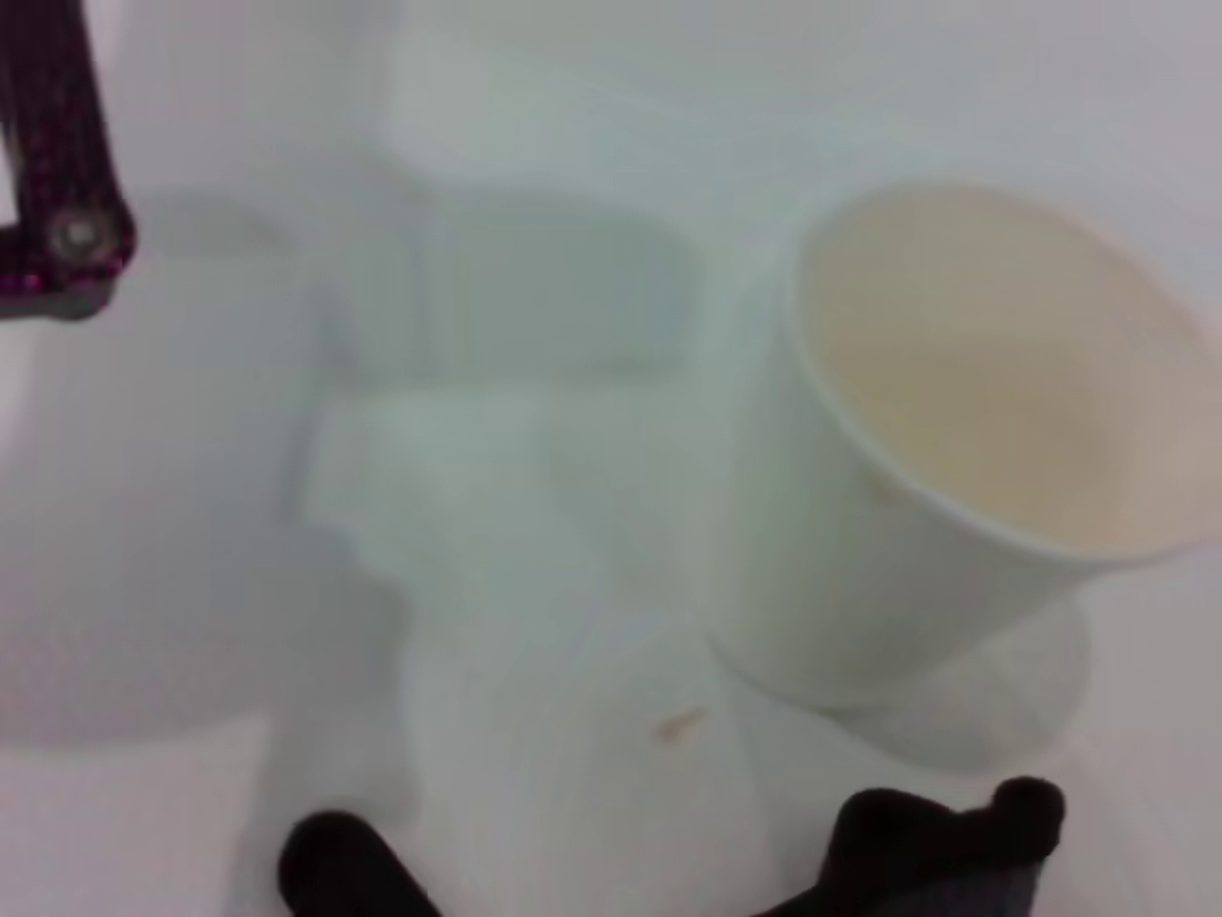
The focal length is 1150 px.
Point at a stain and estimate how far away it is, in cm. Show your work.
Pixel: (673, 730)
Edge pixels: (659, 742), (697, 707)
Size in pixels = √((697 − 659)² + (742 − 707)²) = 52 px
Actual size ≈ 1.1 cm
Distance = focal length × actual size / size in pixels = 1150 × 1.1 / 52 = 24.3 cm
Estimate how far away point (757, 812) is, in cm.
23.6
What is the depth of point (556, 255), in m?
0.299
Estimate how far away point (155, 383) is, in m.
0.250
